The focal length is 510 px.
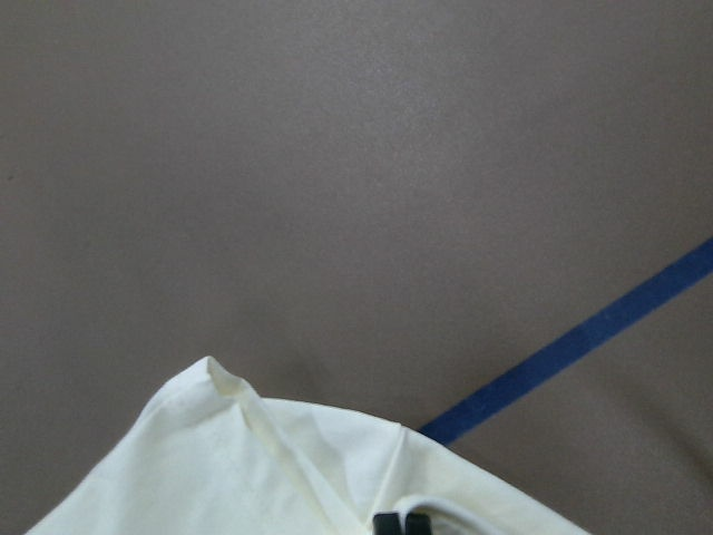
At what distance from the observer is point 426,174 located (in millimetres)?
199

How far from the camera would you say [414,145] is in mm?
202

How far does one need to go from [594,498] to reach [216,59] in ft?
0.730

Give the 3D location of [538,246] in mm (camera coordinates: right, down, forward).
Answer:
(66, -7, 189)

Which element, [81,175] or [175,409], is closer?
[175,409]

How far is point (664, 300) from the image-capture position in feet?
0.591

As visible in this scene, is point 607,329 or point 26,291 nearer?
point 607,329

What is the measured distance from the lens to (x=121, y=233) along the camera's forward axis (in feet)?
0.702

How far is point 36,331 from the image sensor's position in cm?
21.2

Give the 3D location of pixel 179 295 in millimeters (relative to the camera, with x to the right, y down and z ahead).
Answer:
(-71, 12, 205)

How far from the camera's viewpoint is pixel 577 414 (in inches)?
6.88

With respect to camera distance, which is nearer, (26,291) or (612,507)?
(612,507)

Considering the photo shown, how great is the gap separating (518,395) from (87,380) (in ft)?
0.543

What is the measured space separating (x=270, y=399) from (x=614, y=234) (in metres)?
0.139

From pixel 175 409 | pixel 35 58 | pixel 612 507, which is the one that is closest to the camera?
pixel 612 507

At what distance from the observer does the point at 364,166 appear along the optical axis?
0.668 ft

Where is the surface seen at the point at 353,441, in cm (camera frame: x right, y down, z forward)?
(-0.1, 6.2, 18.2)

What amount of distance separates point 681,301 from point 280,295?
0.144 meters

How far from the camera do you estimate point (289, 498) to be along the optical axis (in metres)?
0.183

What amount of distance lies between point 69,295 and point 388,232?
0.134 meters

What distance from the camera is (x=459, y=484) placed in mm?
173

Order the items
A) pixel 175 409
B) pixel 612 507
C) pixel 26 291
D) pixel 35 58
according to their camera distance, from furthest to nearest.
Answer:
pixel 35 58, pixel 26 291, pixel 175 409, pixel 612 507

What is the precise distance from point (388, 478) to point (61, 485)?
0.127 m
